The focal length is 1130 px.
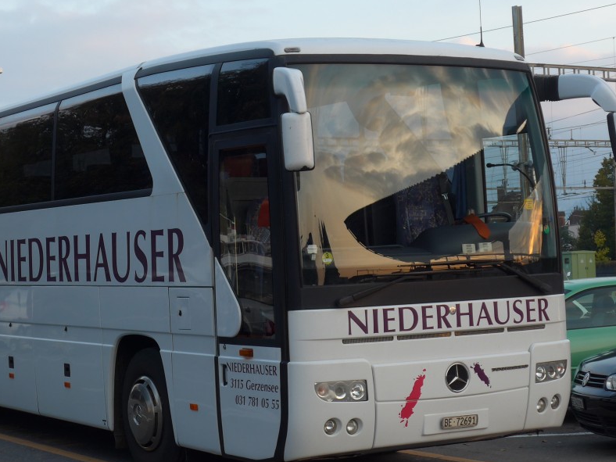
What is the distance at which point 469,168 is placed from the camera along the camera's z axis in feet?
27.3

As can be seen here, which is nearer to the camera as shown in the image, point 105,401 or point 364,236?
point 364,236

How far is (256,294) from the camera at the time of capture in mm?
7958

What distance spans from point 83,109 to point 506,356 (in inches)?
177

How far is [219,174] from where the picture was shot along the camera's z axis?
328 inches

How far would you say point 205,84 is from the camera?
8585 millimetres

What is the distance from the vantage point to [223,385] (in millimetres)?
8259

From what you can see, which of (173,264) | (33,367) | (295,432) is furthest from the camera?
(33,367)

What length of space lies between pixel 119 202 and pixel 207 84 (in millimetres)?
1629

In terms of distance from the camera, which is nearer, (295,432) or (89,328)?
(295,432)

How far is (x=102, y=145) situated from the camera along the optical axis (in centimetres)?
991

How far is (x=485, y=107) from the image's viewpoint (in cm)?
859

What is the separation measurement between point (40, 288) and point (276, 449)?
4.31 m

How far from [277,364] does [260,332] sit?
1.04ft

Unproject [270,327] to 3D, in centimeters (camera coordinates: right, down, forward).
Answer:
(-26, 66, 782)

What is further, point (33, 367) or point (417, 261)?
point (33, 367)

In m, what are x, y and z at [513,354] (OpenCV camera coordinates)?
(1.49, 0.90, 8.37)

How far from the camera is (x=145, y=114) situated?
930 cm

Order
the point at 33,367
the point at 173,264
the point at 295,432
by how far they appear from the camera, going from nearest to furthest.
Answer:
1. the point at 295,432
2. the point at 173,264
3. the point at 33,367

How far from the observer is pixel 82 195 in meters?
10.3

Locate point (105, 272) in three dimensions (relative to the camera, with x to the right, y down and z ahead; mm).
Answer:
(-1791, 366, 9946)

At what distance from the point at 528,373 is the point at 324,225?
6.49 feet

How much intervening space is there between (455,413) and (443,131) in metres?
2.03
